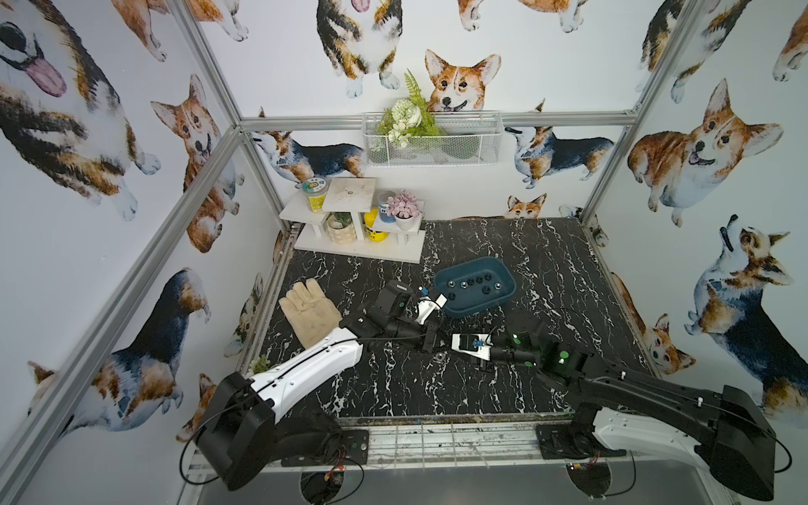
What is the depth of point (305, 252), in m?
1.150
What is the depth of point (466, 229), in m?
1.223
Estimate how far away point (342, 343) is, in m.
0.550
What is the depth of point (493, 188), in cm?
117.1
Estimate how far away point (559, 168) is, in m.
1.110
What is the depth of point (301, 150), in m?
1.031
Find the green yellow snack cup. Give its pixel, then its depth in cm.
(315, 188), 99.5 cm
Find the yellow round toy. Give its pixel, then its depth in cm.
(370, 217), 106.5 cm
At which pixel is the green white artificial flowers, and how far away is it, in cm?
(410, 116), 78.7 cm
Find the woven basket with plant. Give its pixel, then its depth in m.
(341, 230), 1.105 m
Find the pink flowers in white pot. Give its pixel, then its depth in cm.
(403, 206), 91.5 cm
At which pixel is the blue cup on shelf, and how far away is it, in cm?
(382, 196), 98.5 cm
